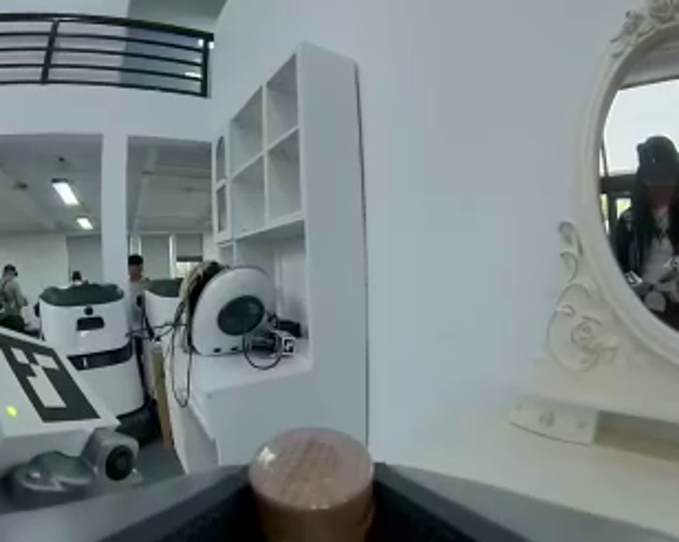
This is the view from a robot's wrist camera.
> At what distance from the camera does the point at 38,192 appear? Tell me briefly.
Approximately 3.5 metres.
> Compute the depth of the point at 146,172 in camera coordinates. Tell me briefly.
3.7 metres or so.
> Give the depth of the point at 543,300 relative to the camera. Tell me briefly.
The depth is 0.7 metres.
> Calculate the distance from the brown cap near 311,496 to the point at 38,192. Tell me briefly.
Close to 5.5 metres.
